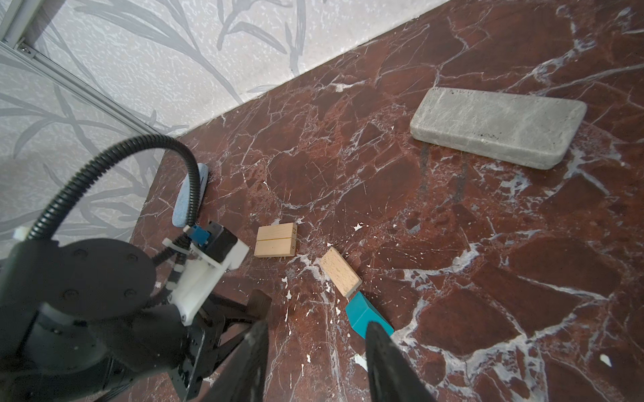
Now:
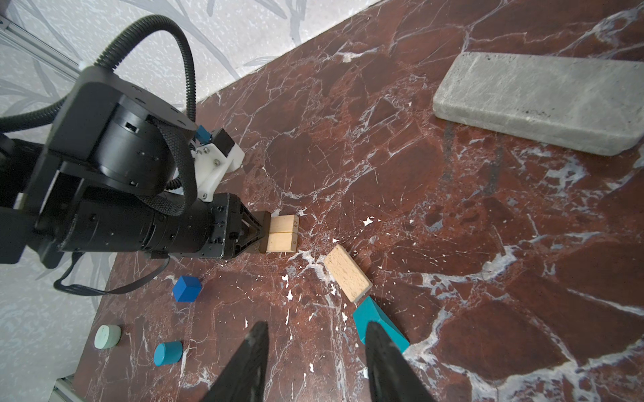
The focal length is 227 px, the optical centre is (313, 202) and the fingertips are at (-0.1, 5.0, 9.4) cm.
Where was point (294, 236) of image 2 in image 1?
[293, 241]
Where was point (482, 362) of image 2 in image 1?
[454, 341]
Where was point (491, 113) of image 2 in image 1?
[455, 136]
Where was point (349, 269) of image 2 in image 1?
[342, 267]
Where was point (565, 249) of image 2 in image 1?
[515, 244]
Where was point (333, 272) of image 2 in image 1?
[328, 272]
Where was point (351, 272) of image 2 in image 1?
[343, 271]
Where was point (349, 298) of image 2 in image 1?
[342, 293]
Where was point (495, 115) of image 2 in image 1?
[458, 137]
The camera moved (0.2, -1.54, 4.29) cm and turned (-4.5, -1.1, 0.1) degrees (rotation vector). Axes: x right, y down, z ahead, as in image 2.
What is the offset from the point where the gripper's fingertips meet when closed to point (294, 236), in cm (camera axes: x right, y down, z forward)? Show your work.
In image 1: (293, 241)
Lens distortion: small
Without the rotation = (293, 241) rotated by (4.5, 1.1, -0.1) degrees = (298, 223)
Disparity in y = 223 − 236 = -13 px
Pixels from centre = 223 − 202 = 21 px
Depth = (focal length × move down − pixels from centre × move ahead) ÷ disparity = (227 × (-1.54) − 21 × 4.29) ÷ (-13) = (-349.58 − 90.09) ÷ (-13) = -439.67 ÷ (-13) = 33.8 cm
Right of the camera ≈ -2.9 cm
Down from the camera ≈ 4.7 cm
From the fingertips = (right, down, depth) − fingertips = (-2.9, 4.7, 33.8) − (-0.1, 5.0, 9.4) = (-2.8, -0.3, 24.4) cm
Between the fingers? no
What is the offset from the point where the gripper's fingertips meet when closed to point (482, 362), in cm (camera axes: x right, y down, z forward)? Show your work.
In image 1: (454, 341)
Lens distortion: small
Without the rotation = (454, 341) rotated by (4.5, 1.1, -0.1) degrees = (454, 319)
Disparity in y = 319 − 362 = -43 px
Pixels from centre = 319 − 202 = 117 px
Depth = (focal length × move down − pixels from centre × move ahead) ÷ disparity = (227 × (-1.54) − 117 × 4.29) ÷ (-43) = (-349.58 − 501.93) ÷ (-43) = -851.51 ÷ (-43) = 19.8 cm
Right of the camera ≈ 14.8 cm
Down from the camera ≈ 13.1 cm
From the fingertips = (right, down, depth) − fingertips = (14.8, 13.1, 19.8) − (-0.1, 5.0, 9.4) = (14.9, 8.1, 10.4) cm
Between the fingers? no
